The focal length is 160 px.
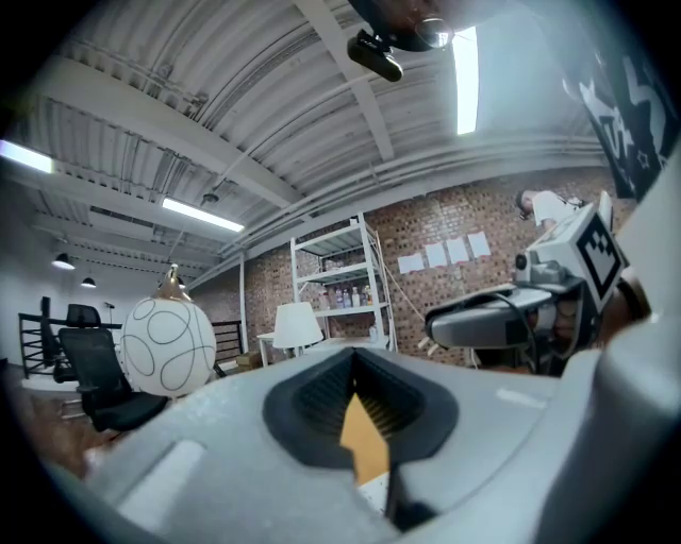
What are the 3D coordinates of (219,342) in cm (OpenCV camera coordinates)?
(-275.5, 160.3, 279.1)

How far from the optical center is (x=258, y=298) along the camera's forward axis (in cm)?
288.8

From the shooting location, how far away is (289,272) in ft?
8.612

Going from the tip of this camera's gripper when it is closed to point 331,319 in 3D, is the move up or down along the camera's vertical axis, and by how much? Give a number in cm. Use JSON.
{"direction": "down", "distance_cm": 64.4}

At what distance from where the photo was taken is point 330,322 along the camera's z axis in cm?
217.6

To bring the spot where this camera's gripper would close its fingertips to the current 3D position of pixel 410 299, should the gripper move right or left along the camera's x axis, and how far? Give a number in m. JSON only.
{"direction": "right", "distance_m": 0.757}

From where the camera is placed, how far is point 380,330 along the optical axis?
1.330 m

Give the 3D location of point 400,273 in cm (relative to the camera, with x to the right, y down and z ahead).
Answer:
(67.0, 4.7, 189.0)

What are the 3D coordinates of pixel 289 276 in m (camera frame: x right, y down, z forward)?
(-0.940, 0.119, 2.611)

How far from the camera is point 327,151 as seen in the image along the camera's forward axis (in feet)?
5.578

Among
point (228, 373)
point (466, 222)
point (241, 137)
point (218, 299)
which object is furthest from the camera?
point (218, 299)

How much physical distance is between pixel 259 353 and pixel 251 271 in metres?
1.663

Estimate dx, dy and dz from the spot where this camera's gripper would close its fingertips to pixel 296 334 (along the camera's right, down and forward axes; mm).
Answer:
(-192, 189, 450)

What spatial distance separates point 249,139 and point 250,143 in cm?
6.0

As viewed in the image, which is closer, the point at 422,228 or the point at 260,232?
the point at 422,228

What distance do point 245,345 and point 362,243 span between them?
2.971m

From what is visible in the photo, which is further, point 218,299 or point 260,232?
point 218,299

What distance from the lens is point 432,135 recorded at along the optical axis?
1.483 meters

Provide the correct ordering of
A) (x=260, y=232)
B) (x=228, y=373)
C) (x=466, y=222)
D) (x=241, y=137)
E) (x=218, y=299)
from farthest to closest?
(x=218, y=299) → (x=260, y=232) → (x=228, y=373) → (x=466, y=222) → (x=241, y=137)

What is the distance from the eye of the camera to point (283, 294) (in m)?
2.613

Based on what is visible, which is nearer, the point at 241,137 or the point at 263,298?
the point at 241,137

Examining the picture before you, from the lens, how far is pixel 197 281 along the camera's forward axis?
13.332 feet

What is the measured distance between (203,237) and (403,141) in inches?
164.94

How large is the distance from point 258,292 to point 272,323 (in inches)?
28.82

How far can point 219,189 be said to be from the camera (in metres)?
1.862

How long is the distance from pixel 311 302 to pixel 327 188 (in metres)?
1.618

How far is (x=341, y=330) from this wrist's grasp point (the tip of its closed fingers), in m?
2.134
